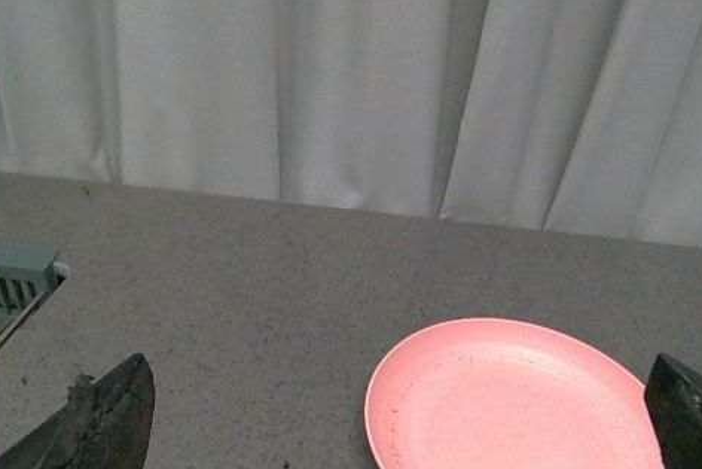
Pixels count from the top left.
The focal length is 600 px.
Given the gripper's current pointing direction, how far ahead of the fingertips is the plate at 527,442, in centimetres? Roughly 23.8 cm.
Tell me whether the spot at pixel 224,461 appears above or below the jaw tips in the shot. Below.
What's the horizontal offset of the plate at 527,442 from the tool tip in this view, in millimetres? 131 mm right.
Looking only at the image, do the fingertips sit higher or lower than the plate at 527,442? Higher.
